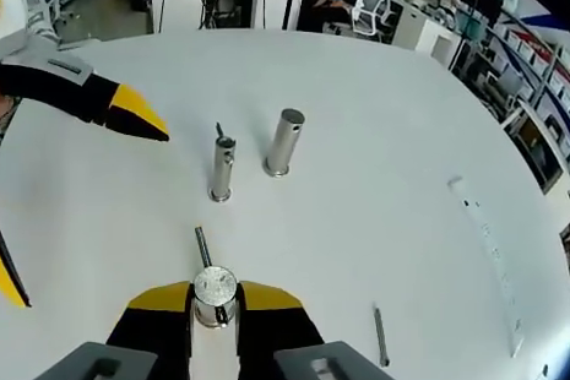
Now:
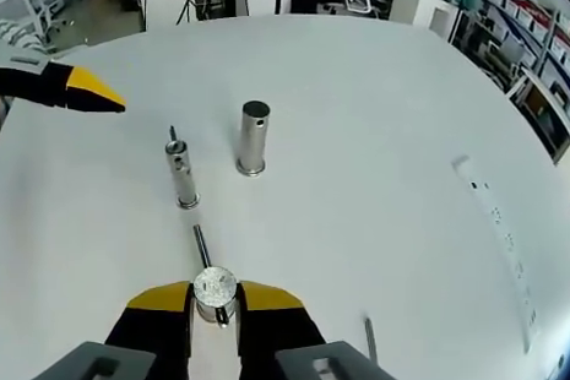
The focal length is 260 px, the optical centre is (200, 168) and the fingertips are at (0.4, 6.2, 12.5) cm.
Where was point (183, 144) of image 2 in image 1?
[231, 141]
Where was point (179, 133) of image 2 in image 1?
[224, 130]
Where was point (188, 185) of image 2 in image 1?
[223, 179]
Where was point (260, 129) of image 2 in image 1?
[294, 134]
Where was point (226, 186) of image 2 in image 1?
[250, 186]
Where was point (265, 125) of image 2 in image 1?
[299, 131]
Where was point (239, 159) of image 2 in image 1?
[266, 161]
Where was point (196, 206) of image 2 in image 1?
[227, 201]
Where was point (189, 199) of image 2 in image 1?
[222, 192]
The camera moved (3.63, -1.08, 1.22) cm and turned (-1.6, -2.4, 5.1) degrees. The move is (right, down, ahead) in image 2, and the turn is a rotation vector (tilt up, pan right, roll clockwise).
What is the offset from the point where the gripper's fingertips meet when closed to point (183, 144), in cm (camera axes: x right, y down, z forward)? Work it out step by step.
Same point in image 1: (231, 141)
Lens distortion: small
Without the rotation = (231, 141) rotated by (1.6, 2.4, -5.1) degrees = (239, 130)
Shift in x = 239 - 183 = 56 px
Pixels from centre = 239 - 200 = 39 px
Depth = (focal length * move right - pixels from centre * move ahead) / shift = (260 * 3.63 - 39 * 1.22) / 56 = (943.8 - 47.58) / 56 = 896.22 / 56 = 16.0 cm
Right of the camera = (x - centre x) * depth / focal length = (183 - 200) * 16.0 / 260 = -1.0 cm
Down from the camera = (y - centre y) * depth / focal length = (144 - 168) * 16.0 / 260 = -1.5 cm
From the fingertips = (right, down, depth) - fingertips = (-1.0, -1.5, 16.0) - (0.4, 6.2, 12.5) = (-1.4, -7.7, 3.5) cm
Is that point where the fingertips would close? no
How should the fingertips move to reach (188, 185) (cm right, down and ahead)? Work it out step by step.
Same point in image 1: (223, 179)
Lens distortion: small
Without the rotation = (223, 179) rotated by (1.6, 2.4, -5.1) degrees = (235, 169)
Shift in x = 235 - 188 = 47 px
Pixels from centre = 235 - 200 = 35 px
Depth = (focal length * move right - pixels from centre * move ahead) / shift = (260 * 3.63 - 35 * 1.22) / 47 = (943.8 - 42.7) / 47 = 901.1 / 47 = 19.2 cm
Right of the camera = (x - centre x) * depth / focal length = (188 - 200) * 19.2 / 260 = -0.9 cm
Down from the camera = (y - centre y) * depth / focal length = (185 - 168) * 19.2 / 260 = 1.3 cm
From the fingertips = (right, down, depth) - fingertips = (-0.9, 1.3, 19.2) - (0.4, 6.2, 12.5) = (-1.3, -4.9, 6.7) cm
Is that point where the fingertips would close? no
